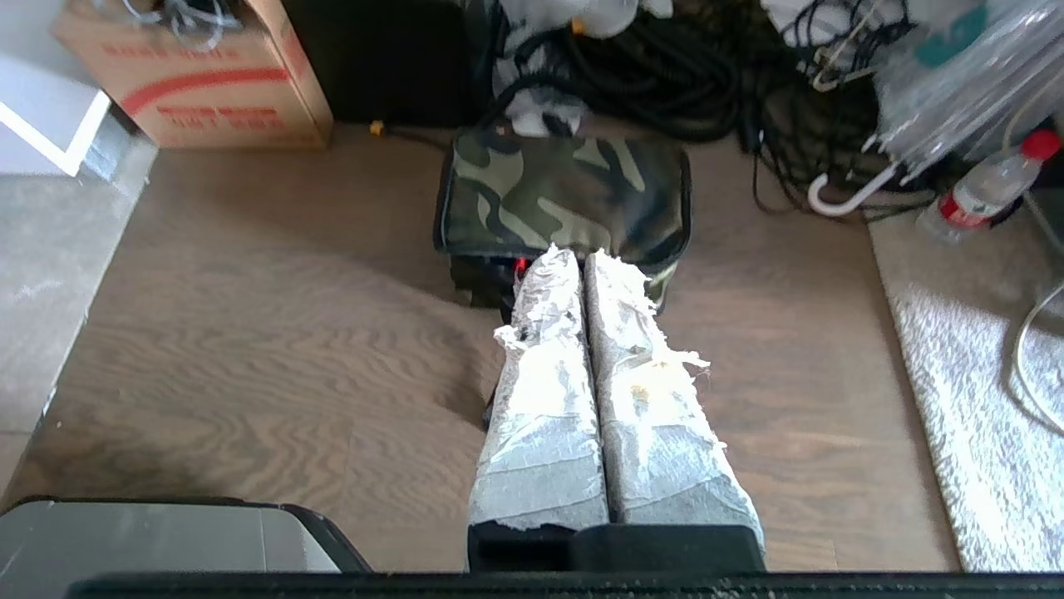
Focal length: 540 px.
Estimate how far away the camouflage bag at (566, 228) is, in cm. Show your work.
True size ≈ 30.4 cm
Edge pixels: (435, 220), (688, 237)
Size in the image = √((688 - 435)² + (237 - 220)²) = 254 px
Depth = focal length · true size / size in the image = 540 · 30.4 / 254 = 64.6 cm
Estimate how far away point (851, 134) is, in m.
0.890
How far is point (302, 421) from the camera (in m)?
0.725
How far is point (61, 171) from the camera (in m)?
0.770
